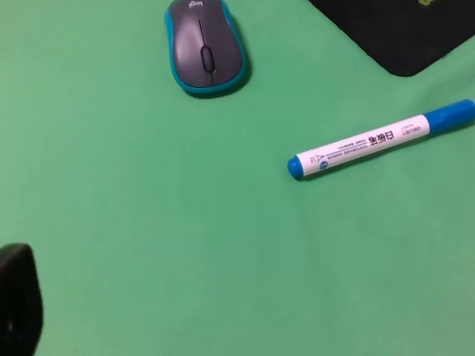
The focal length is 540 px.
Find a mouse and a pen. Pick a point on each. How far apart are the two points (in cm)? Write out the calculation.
Mouse: at (207, 43), depth ≈ 43.3 cm
Pen: at (382, 137), depth ≈ 39.6 cm
Gap in the image plane ≈ 14.8 cm
Depth gap = 43.3 - 39.6 = 3.7 cm
Distance = sqrt(gap in the image plane^2 + depth gap^2) = sqrt(14.8^2 + 3.7^2) = 15.3 cm
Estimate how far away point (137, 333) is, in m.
0.35
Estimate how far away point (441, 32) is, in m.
0.46
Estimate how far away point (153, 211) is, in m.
0.39
